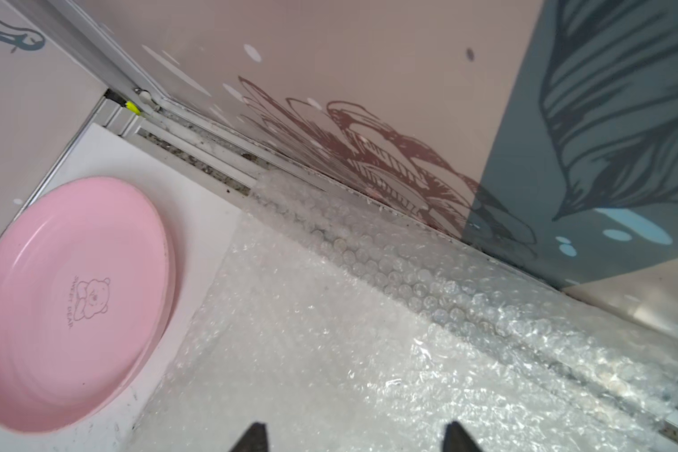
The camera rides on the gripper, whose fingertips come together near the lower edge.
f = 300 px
| forward distance from the fingertips along the gripper's axis to the bubble wrap near column 314, row 351 | 11.0 cm. |
| the pink plate near column 72, row 295 lateral offset from jaws | Left: 25.2 cm. |
| approach-axis distance from fingertips to the pink plate near column 72, row 295 | 16.3 cm. |
| gripper lateral delta to the bubble wrap near column 314, row 351 | Left: 3.1 cm. |
